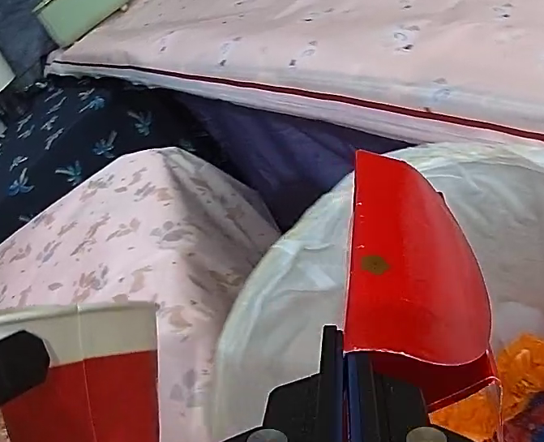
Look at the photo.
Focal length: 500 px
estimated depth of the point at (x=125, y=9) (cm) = 93.4
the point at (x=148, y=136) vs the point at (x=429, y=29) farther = point at (x=148, y=136)
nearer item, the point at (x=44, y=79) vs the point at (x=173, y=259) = point at (x=173, y=259)
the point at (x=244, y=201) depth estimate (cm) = 59.6
